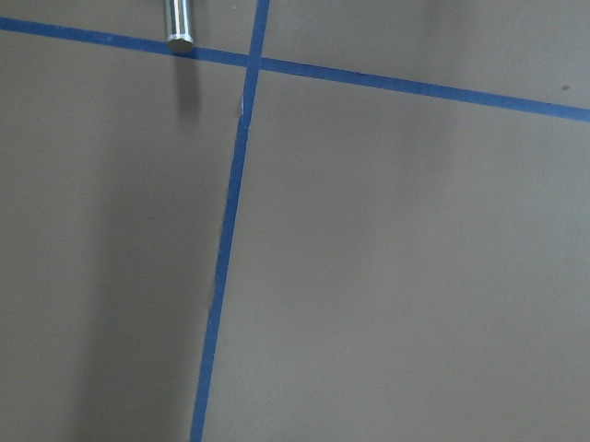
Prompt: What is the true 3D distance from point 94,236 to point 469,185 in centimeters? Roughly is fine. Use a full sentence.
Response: Measured in 3D, the distance from point 94,236 to point 469,185 is 31 cm.

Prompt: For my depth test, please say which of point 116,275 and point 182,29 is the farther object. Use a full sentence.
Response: In terms of distance to the camera, between point 116,275 and point 182,29 the larger belongs to point 116,275.

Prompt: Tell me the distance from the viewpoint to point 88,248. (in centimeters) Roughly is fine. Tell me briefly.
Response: The distance between the lens and point 88,248 is 34 cm.

